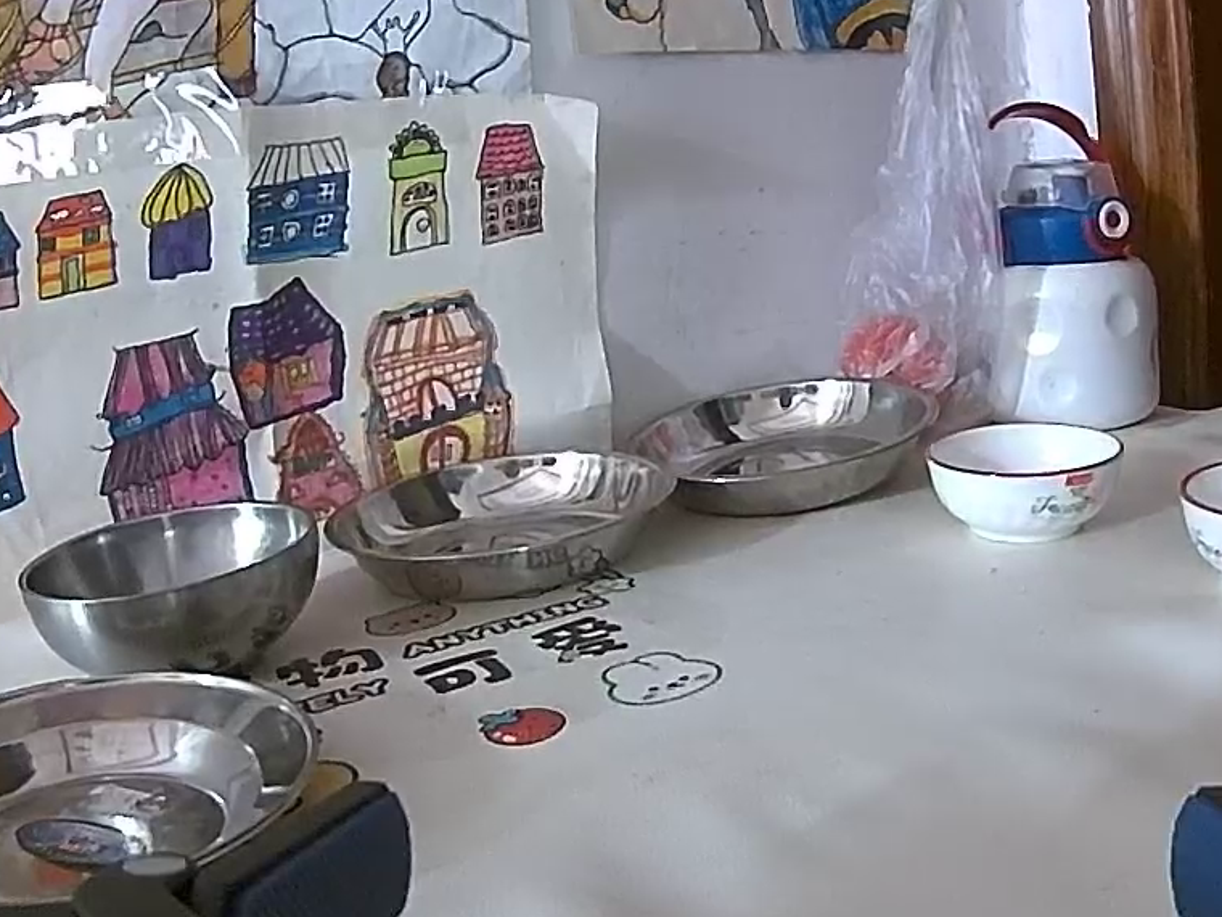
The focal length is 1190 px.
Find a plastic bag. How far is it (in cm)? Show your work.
Pixel: (923, 227)
Endpoints: (904, 385), (967, 25)
Span in the image = √((967 - 904)² + (385 - 25)²) = 365 px
Actual span ≈ 21.6 cm
Depth = focal length × actual span / span in the image = 1190 × 21.6 / 365 = 70.4 cm
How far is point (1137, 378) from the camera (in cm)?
69.0
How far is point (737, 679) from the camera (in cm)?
40.8
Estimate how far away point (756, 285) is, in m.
0.716
